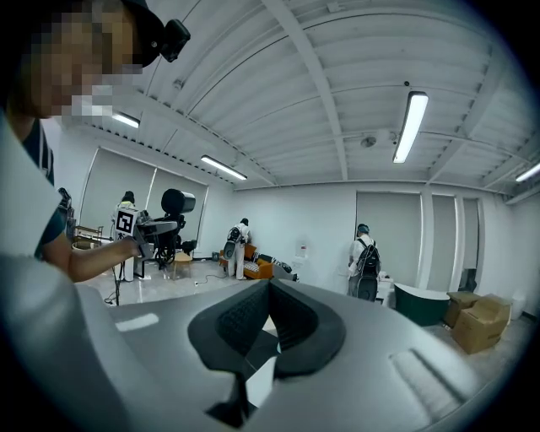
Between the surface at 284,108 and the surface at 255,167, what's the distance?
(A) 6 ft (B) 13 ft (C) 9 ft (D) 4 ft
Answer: A
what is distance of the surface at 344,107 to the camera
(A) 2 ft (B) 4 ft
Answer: B
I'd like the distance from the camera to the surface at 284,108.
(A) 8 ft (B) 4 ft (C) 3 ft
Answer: B
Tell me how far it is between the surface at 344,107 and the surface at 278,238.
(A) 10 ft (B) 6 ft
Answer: A
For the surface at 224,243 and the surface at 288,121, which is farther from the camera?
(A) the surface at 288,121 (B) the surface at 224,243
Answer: B
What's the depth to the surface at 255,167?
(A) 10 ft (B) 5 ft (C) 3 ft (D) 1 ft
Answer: A
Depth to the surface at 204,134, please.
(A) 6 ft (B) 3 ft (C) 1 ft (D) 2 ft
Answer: A
